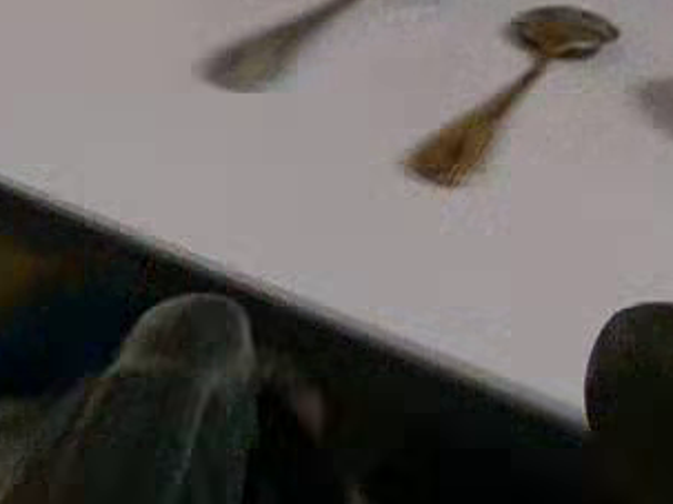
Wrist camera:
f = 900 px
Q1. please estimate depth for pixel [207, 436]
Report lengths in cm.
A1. Its depth is about 7.5 centimeters.

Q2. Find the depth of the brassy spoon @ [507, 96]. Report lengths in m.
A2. Looks like 0.297 meters.

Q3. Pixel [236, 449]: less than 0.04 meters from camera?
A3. nope

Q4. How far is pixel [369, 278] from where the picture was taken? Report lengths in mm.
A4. It's about 202 millimeters away.

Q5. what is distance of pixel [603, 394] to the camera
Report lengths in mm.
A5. I'd say 99 millimeters.

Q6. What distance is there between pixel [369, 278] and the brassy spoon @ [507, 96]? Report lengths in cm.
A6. Around 12.2 centimeters, point to point.

